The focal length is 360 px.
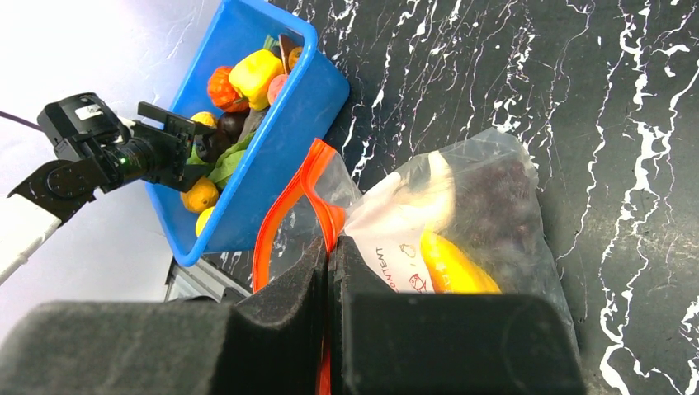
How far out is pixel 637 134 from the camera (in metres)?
0.319

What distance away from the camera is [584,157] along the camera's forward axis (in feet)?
1.119

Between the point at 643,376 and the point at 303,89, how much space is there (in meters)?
0.458

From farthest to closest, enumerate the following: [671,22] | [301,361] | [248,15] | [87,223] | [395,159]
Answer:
[87,223]
[248,15]
[395,159]
[671,22]
[301,361]

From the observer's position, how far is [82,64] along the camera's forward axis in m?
0.604

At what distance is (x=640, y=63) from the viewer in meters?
0.329

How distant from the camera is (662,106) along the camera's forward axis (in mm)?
312

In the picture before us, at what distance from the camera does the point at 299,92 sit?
18.70 inches

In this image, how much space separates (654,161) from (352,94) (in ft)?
1.254

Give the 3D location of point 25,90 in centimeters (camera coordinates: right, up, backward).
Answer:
(-51.2, 16.9, -56.1)

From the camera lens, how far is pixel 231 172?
608 millimetres

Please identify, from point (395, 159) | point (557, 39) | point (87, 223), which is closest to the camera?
point (557, 39)

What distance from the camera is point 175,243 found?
55.4 centimetres

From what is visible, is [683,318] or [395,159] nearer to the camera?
[683,318]

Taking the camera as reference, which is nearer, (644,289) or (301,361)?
(301,361)

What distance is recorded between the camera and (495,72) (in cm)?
41.7

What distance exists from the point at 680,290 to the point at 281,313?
0.350m

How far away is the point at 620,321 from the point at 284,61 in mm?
548

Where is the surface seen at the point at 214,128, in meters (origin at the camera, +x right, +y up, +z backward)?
(-0.236, 0.121, -0.624)

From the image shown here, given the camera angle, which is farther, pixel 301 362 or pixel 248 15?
pixel 248 15

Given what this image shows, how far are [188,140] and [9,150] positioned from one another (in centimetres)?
29.6

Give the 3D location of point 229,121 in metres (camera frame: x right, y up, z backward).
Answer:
(-0.223, 0.140, -0.662)

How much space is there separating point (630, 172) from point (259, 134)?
0.403 m
